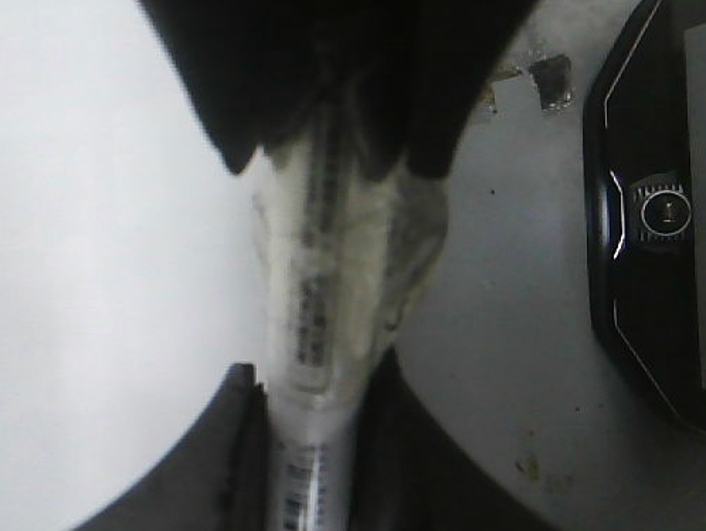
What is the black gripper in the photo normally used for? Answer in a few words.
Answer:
Grasping and moving objects
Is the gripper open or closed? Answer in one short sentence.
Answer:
The gripper is closed around a whitish item.
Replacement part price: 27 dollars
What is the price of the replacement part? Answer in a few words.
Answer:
27 dollars
Is the round button near (661, 212) located more distant from the camera compared to the grey tabletop near (498, 374)? Return a boolean.
Answer:
false
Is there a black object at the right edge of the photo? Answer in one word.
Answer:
Yes
